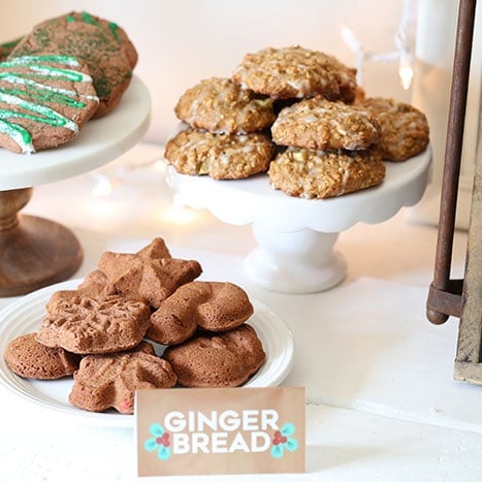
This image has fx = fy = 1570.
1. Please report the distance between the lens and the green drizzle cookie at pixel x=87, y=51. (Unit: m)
Depth: 1.33 metres.
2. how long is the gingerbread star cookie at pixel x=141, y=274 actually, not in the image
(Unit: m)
Looks like 0.09 metres.
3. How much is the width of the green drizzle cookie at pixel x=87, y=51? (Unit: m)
Maybe 0.09 metres.
